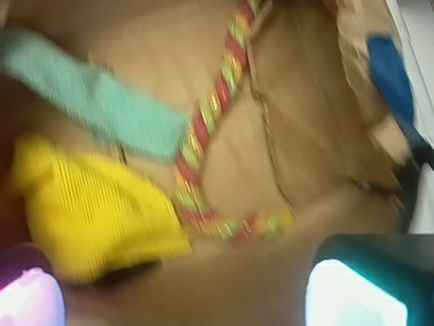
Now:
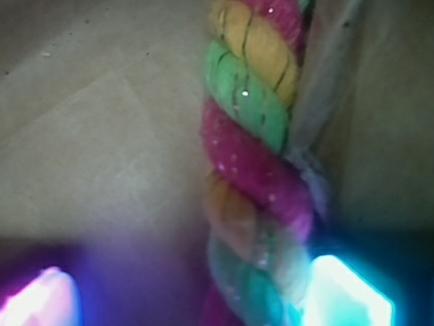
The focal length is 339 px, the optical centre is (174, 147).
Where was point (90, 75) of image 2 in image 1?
[188, 21]
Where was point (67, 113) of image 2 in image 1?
[179, 28]
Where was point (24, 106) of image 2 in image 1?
[169, 23]
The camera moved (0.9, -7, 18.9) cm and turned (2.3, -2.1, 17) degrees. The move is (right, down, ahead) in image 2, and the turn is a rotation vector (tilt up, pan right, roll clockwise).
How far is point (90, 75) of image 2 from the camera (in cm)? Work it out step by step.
Match in image 1: (188, 21)
Lens distortion: small
Without the rotation = (188, 21) rotated by (-2.3, 2.1, -17) degrees = (165, 36)
Parallax in x = 165 - 90 = 75 px
Pixels from centre = 165 - 174 = -9 px
Depth = (focal length * move right - pixels from centre * move ahead) / parallax = (339 * 0.9 - (-9) * 18.9) / 75 = (305.1 - (-170.1)) / 75 = 475.2 / 75 = 6.3 cm
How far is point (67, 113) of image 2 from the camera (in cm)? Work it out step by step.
Match in image 1: (179, 28)
Lens distortion: small
Without the rotation = (179, 28) rotated by (-2.3, 2.1, -17) degrees = (159, 45)
Parallax in x = 159 - 67 = 92 px
Pixels from centre = 159 - 174 = -15 px
Depth = (focal length * move right - pixels from centre * move ahead) / parallax = (339 * 0.9 - (-15) * 18.9) / 92 = (305.1 - (-283.5)) / 92 = 588.6 / 92 = 6.4 cm
